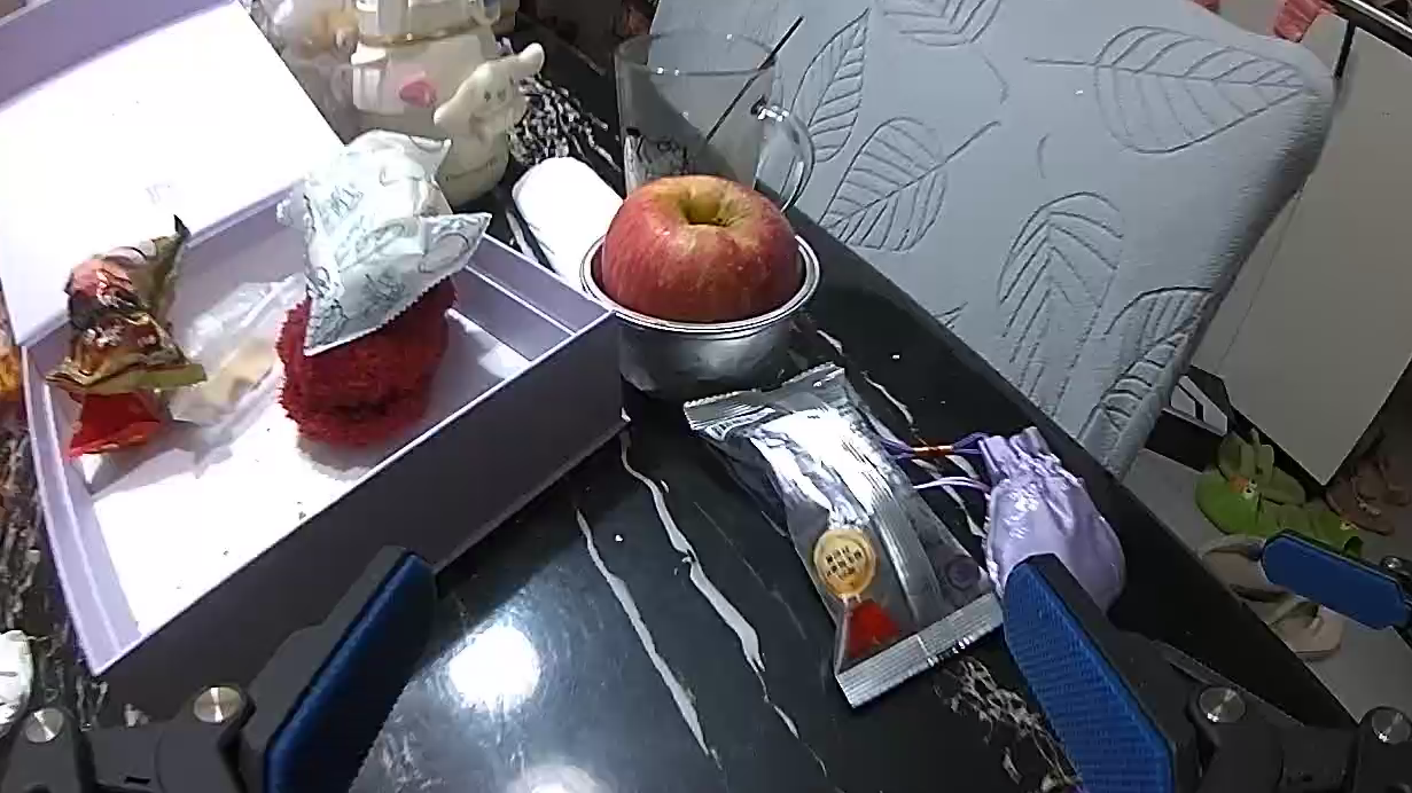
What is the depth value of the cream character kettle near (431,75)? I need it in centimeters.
36 cm

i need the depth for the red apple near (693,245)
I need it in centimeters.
26 cm

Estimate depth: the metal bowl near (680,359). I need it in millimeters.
272 mm

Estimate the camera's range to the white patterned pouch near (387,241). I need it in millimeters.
244 mm

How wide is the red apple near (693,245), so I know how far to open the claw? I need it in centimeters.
8 cm

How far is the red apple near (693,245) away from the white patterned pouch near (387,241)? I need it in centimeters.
12 cm

